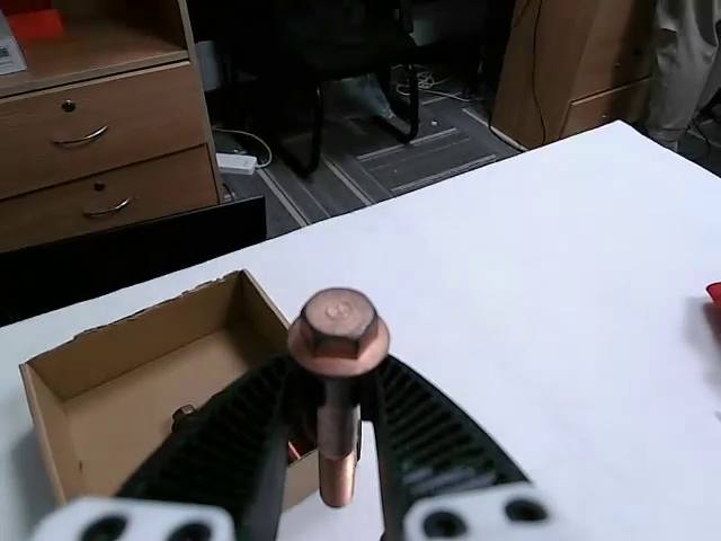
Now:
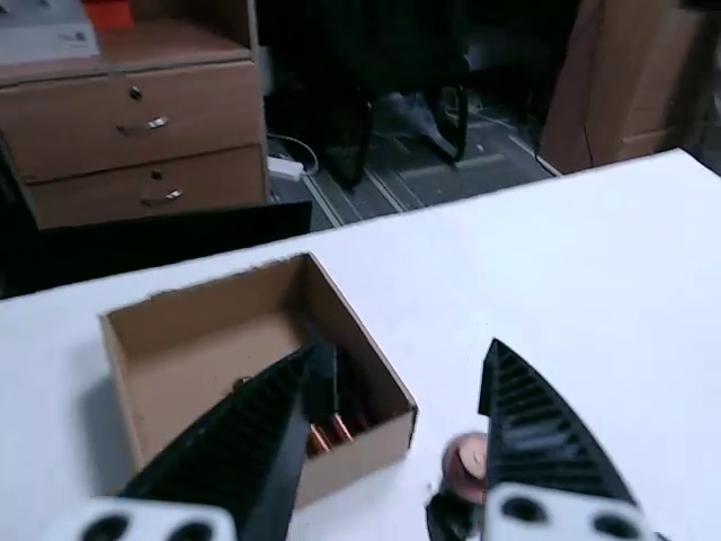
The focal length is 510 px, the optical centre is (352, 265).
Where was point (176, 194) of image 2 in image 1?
[122, 204]
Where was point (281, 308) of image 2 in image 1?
[221, 327]
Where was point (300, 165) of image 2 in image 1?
[253, 158]
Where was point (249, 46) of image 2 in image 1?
[186, 47]
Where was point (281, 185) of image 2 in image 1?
[235, 181]
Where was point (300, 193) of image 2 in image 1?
[255, 187]
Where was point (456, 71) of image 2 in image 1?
[404, 48]
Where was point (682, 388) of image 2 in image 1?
[628, 365]
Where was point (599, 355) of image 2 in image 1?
[546, 340]
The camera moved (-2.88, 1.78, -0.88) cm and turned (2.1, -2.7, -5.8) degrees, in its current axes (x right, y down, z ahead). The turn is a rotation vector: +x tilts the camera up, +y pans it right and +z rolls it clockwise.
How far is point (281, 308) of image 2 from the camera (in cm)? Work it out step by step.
Match in image 1: (221, 327)
Lens distortion: small
Corrected for the turn = (221, 327) rotated by (-2.1, 2.7, 5.8) degrees = (239, 333)
Shift in x = 239 - 281 = -42 px
Pixels from centre = 239 - 352 = -113 px
Depth = (focal length · move right - pixels from centre · move ahead) / shift = (510 · (-2.88) - (-113) · (-0.88)) / (-42) = (-1468.8 - 99.44) / (-42) = -1568.24 / (-42) = 37.3 cm
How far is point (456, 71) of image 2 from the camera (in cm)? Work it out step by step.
Match in image 1: (404, 48)
Lens distortion: small
Corrected for the turn = (404, 48) rotated by (-2.1, 2.7, 5.8) degrees = (448, 76)
Shift in x = 448 - 456 = -8 px, too small to triangulate
Depth by eye ≈ 130.7 cm
